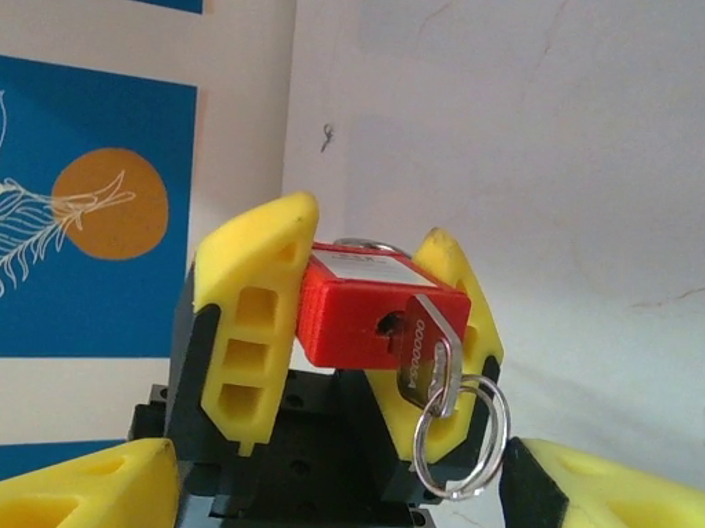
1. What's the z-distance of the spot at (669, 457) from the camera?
215 millimeters.
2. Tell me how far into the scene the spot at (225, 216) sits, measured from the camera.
829 millimeters.
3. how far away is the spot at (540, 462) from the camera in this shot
79 millimeters.
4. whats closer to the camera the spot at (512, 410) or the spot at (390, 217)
The spot at (512, 410).
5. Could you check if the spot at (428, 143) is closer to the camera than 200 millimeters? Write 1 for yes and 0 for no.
0
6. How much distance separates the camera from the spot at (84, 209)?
759 millimeters.
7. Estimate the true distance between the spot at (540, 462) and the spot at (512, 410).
238 millimeters.
